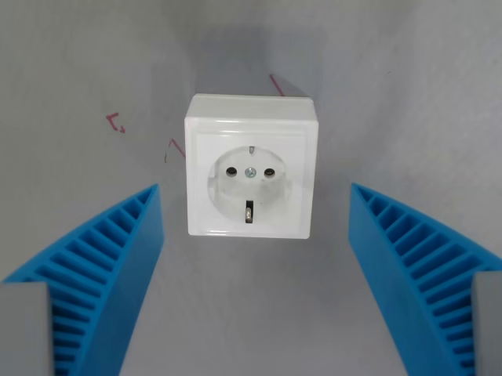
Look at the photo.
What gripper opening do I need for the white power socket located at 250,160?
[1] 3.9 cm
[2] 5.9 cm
[2]
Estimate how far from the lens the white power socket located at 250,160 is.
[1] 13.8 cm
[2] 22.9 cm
[2]
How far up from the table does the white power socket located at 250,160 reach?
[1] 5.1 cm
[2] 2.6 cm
[1]
